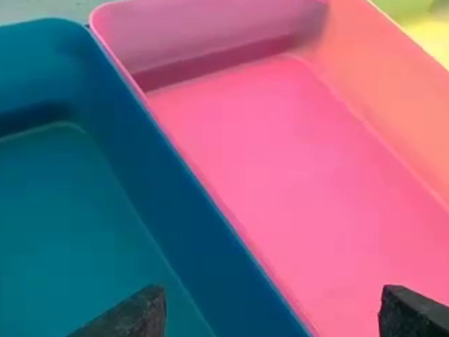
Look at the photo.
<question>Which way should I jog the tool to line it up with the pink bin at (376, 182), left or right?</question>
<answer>Right.</answer>
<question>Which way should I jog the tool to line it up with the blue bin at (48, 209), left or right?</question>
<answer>Left.</answer>
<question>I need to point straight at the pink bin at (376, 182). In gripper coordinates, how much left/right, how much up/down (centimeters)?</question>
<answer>9.1 cm right, then 2.4 cm down.</answer>
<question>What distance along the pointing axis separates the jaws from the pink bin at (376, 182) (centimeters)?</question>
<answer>Roughly 20.0 cm.</answer>
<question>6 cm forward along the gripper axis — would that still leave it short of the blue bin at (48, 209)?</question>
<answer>Yes.</answer>
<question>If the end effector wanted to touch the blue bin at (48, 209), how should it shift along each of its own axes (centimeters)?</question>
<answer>10.8 cm left, then 2.2 cm down, then 13.3 cm forward.</answer>
